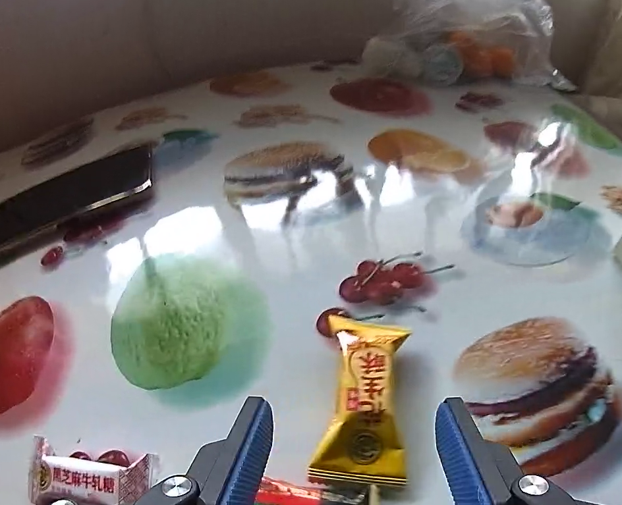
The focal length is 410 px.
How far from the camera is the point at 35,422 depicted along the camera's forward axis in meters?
0.163

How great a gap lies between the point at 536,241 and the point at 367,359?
0.503 ft

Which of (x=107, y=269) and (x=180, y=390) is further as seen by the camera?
(x=107, y=269)

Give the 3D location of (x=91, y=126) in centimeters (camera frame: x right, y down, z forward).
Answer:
(-23.6, -14.1, 37.8)

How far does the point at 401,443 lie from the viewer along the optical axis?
0.147m

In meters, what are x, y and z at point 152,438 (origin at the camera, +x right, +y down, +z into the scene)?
(-0.074, 0.081, 0.161)

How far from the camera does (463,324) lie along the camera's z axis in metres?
0.196

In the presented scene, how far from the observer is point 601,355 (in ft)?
0.579

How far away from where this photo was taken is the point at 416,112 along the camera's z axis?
1.165 feet

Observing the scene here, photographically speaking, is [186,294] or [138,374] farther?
[186,294]

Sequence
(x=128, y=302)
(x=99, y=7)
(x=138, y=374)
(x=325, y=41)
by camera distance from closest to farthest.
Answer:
(x=138, y=374)
(x=128, y=302)
(x=99, y=7)
(x=325, y=41)

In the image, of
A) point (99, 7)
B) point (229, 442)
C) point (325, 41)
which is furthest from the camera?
point (325, 41)

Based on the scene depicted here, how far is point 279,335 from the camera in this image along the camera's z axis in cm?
19.6

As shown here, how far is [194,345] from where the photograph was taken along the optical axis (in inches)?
7.63

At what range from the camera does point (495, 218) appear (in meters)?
0.252

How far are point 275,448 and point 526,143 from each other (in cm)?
32.5

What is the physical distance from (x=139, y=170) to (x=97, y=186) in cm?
3.6

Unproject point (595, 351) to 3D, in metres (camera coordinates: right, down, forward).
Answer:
(0.156, 0.051, 0.179)

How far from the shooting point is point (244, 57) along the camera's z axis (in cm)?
44.9

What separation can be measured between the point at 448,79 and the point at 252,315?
0.349 m

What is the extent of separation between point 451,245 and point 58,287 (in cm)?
24.9

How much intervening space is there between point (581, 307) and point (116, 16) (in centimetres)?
51.5

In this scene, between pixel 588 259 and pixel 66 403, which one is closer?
pixel 66 403
